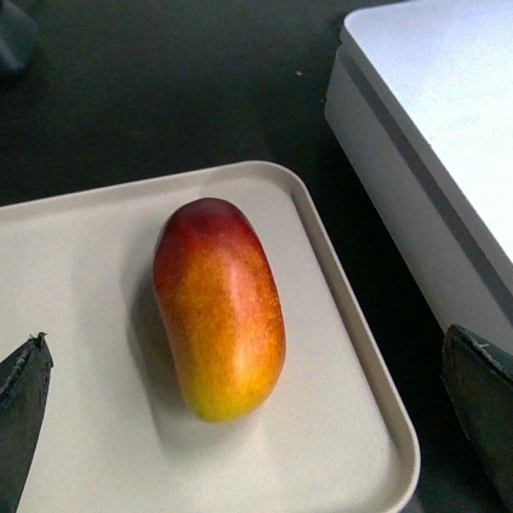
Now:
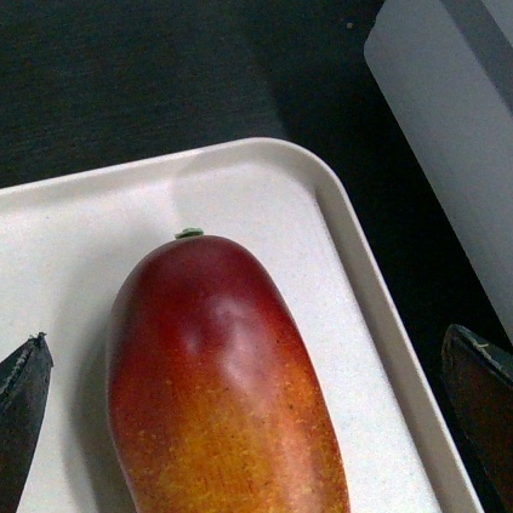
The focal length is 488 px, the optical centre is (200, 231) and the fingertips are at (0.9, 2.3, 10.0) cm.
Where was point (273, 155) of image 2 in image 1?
[265, 172]
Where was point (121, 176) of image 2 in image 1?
[169, 183]
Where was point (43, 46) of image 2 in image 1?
[126, 120]
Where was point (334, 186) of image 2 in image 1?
[302, 190]
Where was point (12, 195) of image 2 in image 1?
[101, 193]
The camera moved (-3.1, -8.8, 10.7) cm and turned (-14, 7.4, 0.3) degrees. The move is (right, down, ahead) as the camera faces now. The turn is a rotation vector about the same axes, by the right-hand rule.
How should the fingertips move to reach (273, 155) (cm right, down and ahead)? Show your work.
In image 1: (265, 172)
Lens distortion: small
Without the rotation = (265, 172) rotated by (14, -7.4, -0.3) degrees = (203, 46)
Disparity in y = 46 − 155 = -109 px
Pixels from centre = 46 − 231 = -185 px
Depth = (focal length × move down − pixels from centre × move ahead) ÷ disparity = (488 × (-8.8) − (-185) × 10.7) ÷ (-109) = (-4294.4 − (-1979.5)) ÷ (-109) = -2314.9 ÷ (-109) = 21.2 cm
Right of the camera = (x − centre x) × depth ÷ focal length = (273 − 200) × 21.2 ÷ 488 = 3.2 cm
Down from the camera = (y − centre y) × depth ÷ focal length = (155 − 231) × 21.2 ÷ 488 = -3.3 cm
From the fingertips = (right, down, depth) − fingertips = (3.2, -3.3, 21.2) − (0.9, 2.3, 10.0) = (2.3, -5.6, 11.2) cm
Is that point where the fingertips would close? no
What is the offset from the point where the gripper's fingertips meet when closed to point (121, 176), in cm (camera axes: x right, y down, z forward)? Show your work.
In image 1: (169, 183)
Lens distortion: small
Without the rotation = (169, 183) rotated by (14, -7.4, -0.3) degrees = (100, 55)
Disparity in y = 55 − 176 = -121 px
Pixels from centre = 55 − 231 = -176 px
Depth = (focal length × move down − pixels from centre × move ahead) ÷ disparity = (488 × (-8.8) − (-176) × 10.7) ÷ (-121) = (-4294.4 − (-1883.2)) ÷ (-121) = -2411.2 ÷ (-121) = 19.9 cm
Right of the camera = (x − centre x) × depth ÷ focal length = (121 − 200) × 19.9 ÷ 488 = -3.2 cm
Down from the camera = (y − centre y) × depth ÷ focal length = (176 − 231) × 19.9 ÷ 488 = -2.2 cm
From the fingertips = (right, down, depth) − fingertips = (-3.2, -2.2, 19.9) − (0.9, 2.3, 10.0) = (-4.1, -4.5, 9.9) cm
Is that point where the fingertips would close? no
